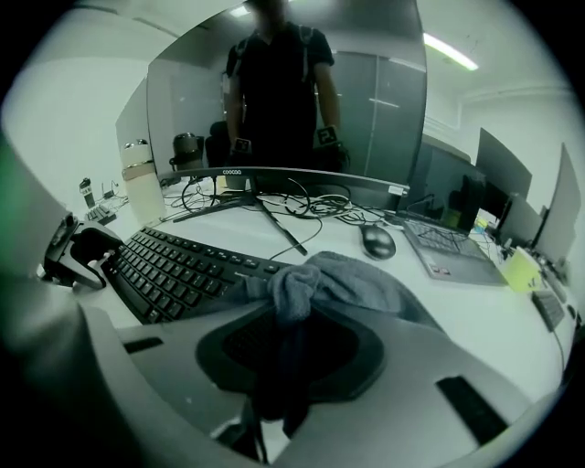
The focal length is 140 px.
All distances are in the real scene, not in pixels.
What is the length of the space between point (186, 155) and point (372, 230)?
0.433m

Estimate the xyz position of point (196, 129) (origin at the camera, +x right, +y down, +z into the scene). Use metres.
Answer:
(-0.201, -0.214, 0.212)

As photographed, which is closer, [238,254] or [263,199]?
[238,254]

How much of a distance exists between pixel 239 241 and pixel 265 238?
4.8 centimetres

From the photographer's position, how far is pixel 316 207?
369mm

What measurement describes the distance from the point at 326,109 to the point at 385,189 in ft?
0.482

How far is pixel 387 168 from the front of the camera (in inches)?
6.70

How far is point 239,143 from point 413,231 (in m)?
0.417

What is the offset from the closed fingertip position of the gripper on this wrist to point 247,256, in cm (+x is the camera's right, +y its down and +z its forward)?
(-4.9, -2.3, 5.8)

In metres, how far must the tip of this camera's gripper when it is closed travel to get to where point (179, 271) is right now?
0.133

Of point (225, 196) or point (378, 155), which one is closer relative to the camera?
point (378, 155)

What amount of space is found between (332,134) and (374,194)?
0.851 feet

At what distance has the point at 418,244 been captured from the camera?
8.91 inches

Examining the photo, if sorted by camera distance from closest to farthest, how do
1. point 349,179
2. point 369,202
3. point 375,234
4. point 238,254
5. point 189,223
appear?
point 238,254
point 349,179
point 375,234
point 189,223
point 369,202

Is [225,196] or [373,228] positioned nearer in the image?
[373,228]

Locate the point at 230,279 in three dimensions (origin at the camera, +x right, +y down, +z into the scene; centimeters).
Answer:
(-6.6, 5.1, 13.6)

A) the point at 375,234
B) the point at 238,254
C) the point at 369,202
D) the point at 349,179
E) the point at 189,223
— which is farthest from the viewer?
the point at 369,202

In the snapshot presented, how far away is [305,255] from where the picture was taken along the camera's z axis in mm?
213

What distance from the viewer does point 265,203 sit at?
38.1cm

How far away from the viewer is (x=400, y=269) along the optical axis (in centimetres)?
18.8

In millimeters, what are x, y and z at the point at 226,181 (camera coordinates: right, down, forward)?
(-245, -186, 463)

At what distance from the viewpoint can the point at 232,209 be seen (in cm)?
33.8

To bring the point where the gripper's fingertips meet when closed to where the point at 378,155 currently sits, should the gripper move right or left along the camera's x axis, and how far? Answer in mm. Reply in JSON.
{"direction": "right", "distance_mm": 132}

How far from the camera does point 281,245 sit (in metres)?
0.232

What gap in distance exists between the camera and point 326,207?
1.211 ft

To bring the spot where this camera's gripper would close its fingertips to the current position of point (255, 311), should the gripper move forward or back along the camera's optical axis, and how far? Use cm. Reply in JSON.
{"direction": "back", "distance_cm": 3.3}

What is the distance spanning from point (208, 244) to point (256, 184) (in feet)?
0.605
